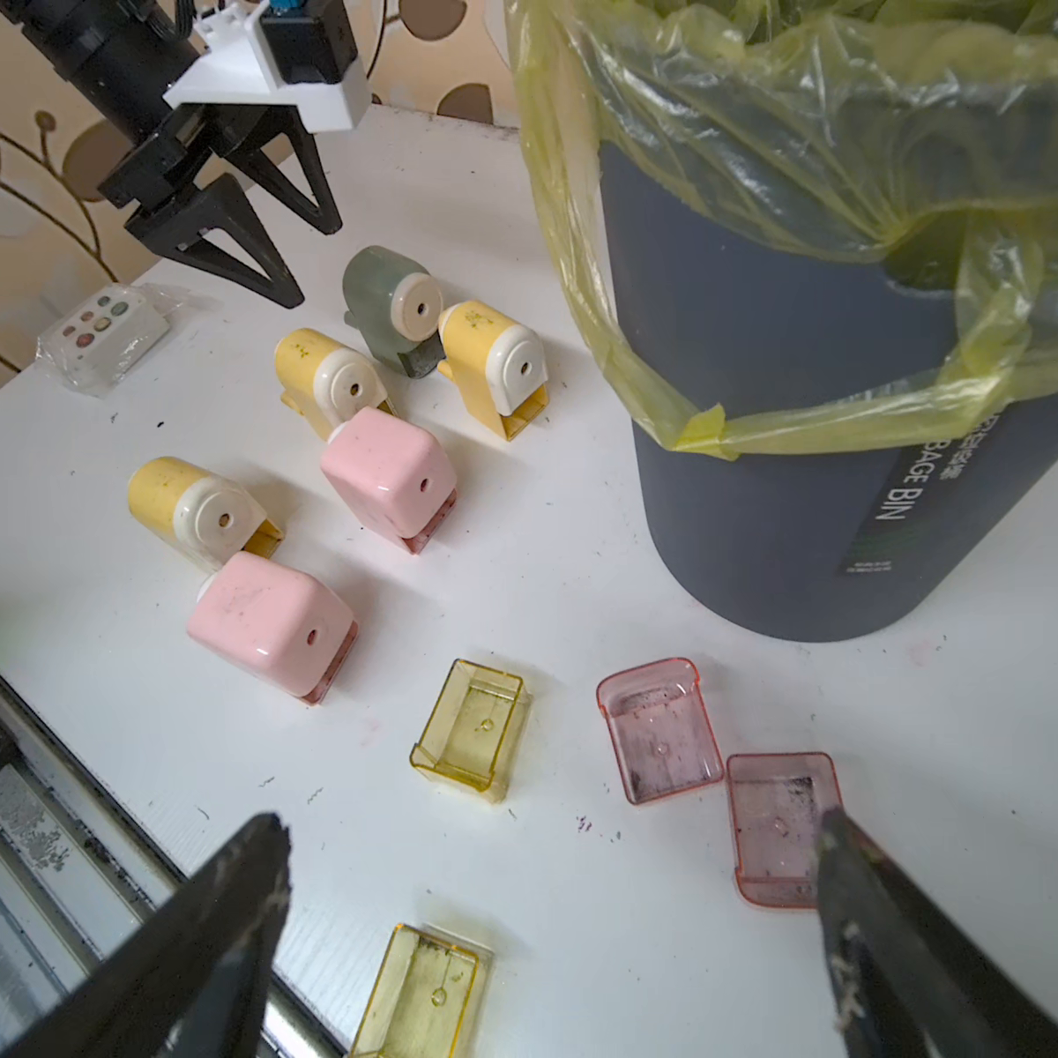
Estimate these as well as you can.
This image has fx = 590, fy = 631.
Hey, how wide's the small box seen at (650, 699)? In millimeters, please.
54 mm
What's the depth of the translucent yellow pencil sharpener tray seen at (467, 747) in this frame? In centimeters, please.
34.1 cm
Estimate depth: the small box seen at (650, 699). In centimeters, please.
33.9 cm
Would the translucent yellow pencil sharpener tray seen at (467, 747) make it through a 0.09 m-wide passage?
Yes
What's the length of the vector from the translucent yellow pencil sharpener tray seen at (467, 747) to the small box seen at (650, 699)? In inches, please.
4.2 in
